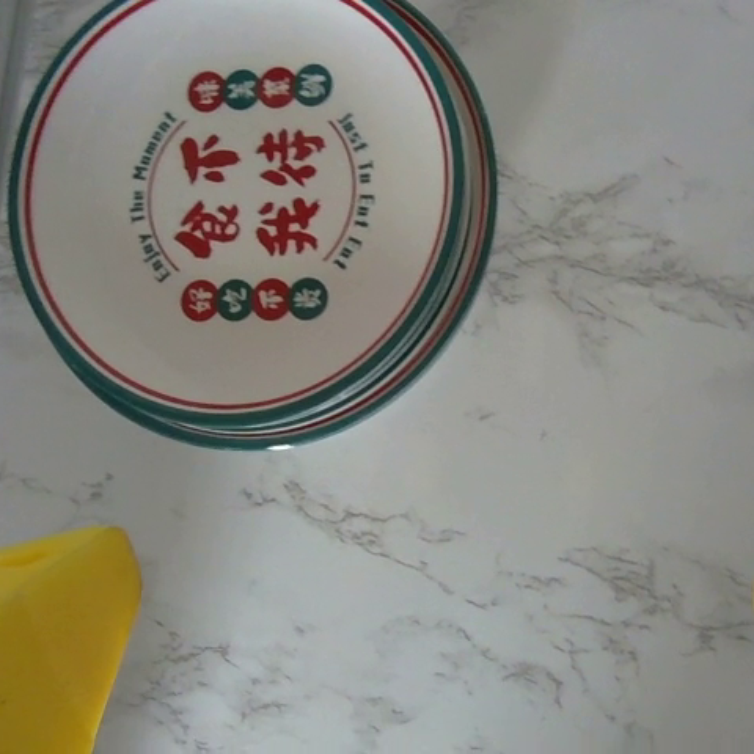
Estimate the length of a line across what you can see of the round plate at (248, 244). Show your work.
Physical span ≈ 17.9 cm
Opposite edges: (11, 213), (459, 213)
Span in pixels = 459 - 11 = 448 px
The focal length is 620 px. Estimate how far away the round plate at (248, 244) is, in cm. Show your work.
Depth = focal length * physical span / span in pixels = 620 * 17.9 / 448 = 24.8 cm
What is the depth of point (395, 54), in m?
0.232
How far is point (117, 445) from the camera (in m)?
0.276
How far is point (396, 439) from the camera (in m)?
0.262
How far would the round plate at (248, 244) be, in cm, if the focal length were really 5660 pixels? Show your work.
Depth = focal length * physical span / span in pixels = 5660 * 17.9 / 448 = 226.1 cm
